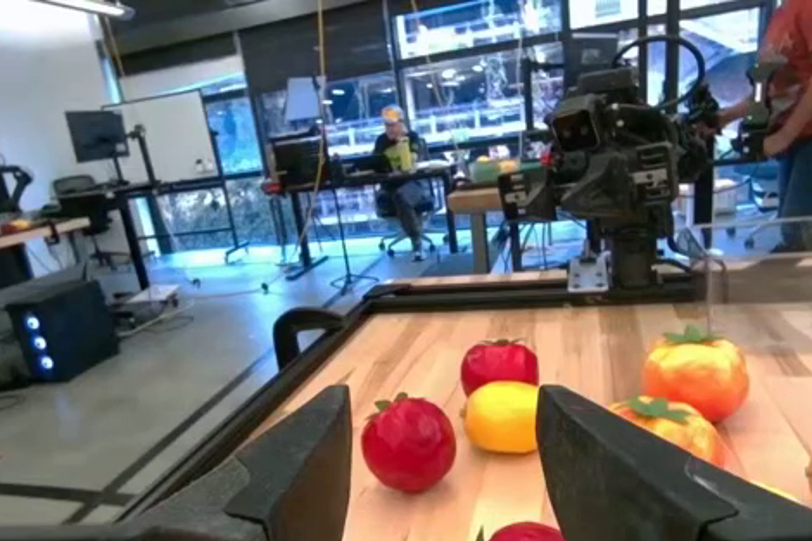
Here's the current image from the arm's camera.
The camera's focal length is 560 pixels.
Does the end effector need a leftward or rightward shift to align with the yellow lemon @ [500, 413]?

Easy: right.

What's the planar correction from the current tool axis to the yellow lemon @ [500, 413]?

Go 2.8 inches to the right and 6.2 inches down.

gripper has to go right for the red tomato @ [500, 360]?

Yes.

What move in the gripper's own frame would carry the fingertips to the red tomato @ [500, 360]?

Using the gripper's own axes, the move from the fingertips to the red tomato @ [500, 360] is 3.3 inches to the right, 5.9 inches down and 14.1 inches forward.

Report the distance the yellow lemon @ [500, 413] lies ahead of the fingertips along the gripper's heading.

Close to 11.0 inches.

